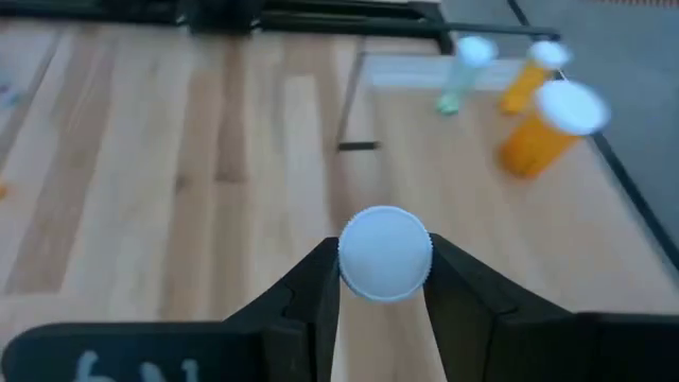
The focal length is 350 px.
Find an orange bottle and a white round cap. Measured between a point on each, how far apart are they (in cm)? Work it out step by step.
Orange bottle: pixel (571, 113), depth ≈ 23.3 cm
White round cap: pixel (385, 242), depth ≈ 9.7 cm
Offset across the image ≈ 15.8 cm
Depth offset = 23.3 - 9.7 = 13.6 cm
Straight-line distance = sqrt(offset across the image^2 + depth offset^2) = sqrt(15.8^2 + 13.6^2) = 20.8 cm
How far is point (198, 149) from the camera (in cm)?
42.3
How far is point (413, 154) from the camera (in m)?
0.28
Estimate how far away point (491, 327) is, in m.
0.06
